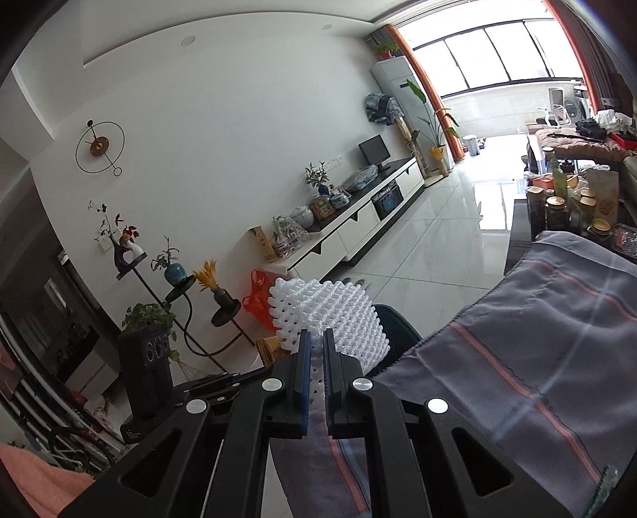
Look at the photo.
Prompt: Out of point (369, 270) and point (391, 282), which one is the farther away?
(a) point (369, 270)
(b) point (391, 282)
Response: (a)

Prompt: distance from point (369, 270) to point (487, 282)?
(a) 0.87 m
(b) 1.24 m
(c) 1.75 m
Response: (a)

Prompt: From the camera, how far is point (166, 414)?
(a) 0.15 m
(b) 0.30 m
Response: (a)

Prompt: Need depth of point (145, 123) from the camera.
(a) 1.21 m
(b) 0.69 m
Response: (a)

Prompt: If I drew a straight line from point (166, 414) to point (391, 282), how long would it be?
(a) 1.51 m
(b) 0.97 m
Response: (a)

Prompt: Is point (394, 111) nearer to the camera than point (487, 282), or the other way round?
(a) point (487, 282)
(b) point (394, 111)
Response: (a)

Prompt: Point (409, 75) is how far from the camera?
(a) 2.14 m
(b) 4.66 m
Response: (a)

